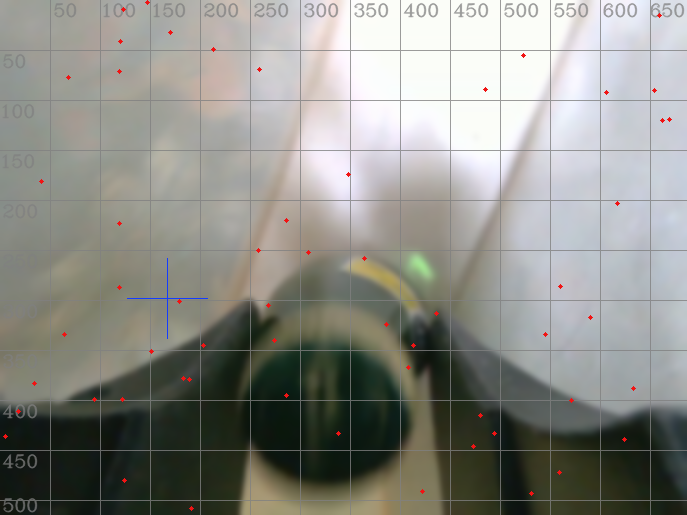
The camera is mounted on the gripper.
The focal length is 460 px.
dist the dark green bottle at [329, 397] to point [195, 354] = 3.3 centimetres
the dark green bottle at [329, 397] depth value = 11.3 centimetres
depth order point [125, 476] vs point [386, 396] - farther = point [386, 396]
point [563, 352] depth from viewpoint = 20.3 centimetres
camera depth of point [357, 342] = 11.7 centimetres
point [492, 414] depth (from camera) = 7.2 centimetres
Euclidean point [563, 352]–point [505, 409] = 15.4 centimetres
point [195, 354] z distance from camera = 10.1 centimetres
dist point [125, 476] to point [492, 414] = 5.4 centimetres
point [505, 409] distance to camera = 7.0 centimetres
